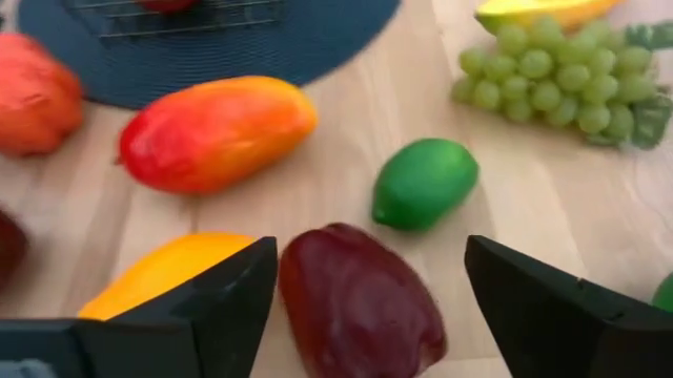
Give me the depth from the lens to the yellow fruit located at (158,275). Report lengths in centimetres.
15.2

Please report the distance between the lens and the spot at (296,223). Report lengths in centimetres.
21.6

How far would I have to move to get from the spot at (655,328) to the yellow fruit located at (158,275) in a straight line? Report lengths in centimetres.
16.5

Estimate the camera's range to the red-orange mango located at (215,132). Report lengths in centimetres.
18.9

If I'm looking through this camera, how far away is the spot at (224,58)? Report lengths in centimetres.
28.3

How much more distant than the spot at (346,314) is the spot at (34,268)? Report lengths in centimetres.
7.1

